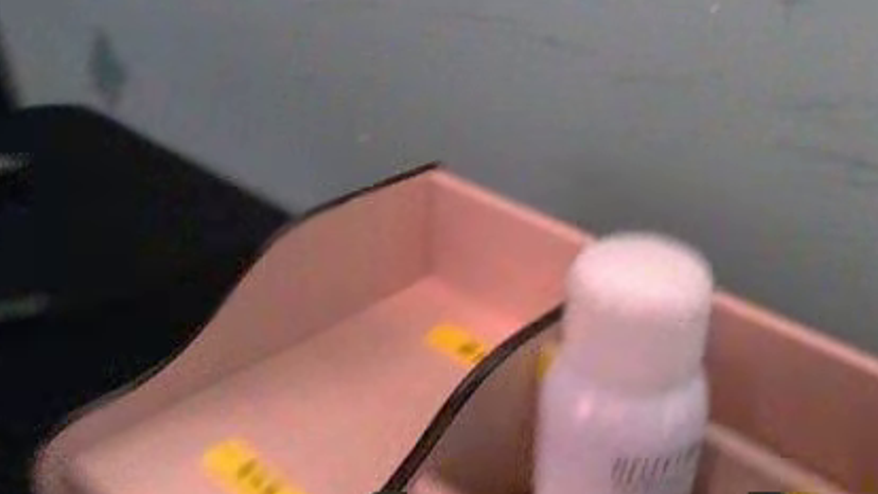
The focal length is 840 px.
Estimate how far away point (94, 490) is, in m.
0.273
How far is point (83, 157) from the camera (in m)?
0.685
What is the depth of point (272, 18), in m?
0.559
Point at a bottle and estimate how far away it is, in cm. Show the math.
Position in the image: (624, 386)
Edge pixels: (541, 398), (703, 431)
Span in the image = √((703 - 541)² + (431 - 398)²) = 165 px
Actual span ≈ 4.3 cm
Depth = focal length × actual span / span in the image = 840 × 4.3 / 165 = 21.9 cm
